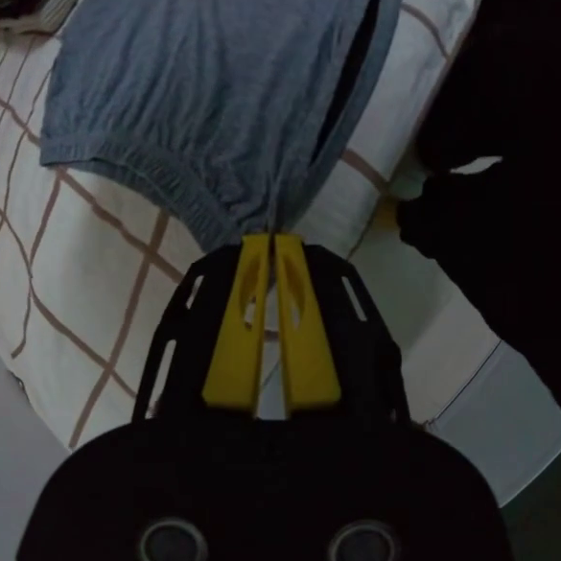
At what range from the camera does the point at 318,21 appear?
223 mm

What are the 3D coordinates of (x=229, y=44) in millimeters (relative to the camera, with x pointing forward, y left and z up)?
(248, 59, 290)

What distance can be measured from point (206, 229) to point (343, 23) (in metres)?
0.297

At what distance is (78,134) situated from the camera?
305 mm

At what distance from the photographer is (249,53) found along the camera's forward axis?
0.247 meters

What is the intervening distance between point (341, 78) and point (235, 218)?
200 millimetres

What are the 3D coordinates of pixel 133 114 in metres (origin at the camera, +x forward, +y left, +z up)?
(0.286, 0.199, 0.221)

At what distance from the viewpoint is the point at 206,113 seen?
0.272 m

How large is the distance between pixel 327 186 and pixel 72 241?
0.397 meters

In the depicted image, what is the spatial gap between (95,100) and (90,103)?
1.1 cm

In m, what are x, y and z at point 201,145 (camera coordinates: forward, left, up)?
(0.279, 0.091, 0.156)

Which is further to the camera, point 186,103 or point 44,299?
point 44,299

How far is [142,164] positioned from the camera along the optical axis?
0.966ft

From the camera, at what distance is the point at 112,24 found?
260mm

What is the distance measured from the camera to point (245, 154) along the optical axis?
0.272 metres

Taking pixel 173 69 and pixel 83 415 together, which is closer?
pixel 173 69

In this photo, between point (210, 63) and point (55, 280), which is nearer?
point (210, 63)

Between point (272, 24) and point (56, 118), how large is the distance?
39.2 cm

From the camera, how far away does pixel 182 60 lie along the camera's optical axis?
26.2 cm

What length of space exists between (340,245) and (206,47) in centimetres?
30.9

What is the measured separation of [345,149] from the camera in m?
0.275
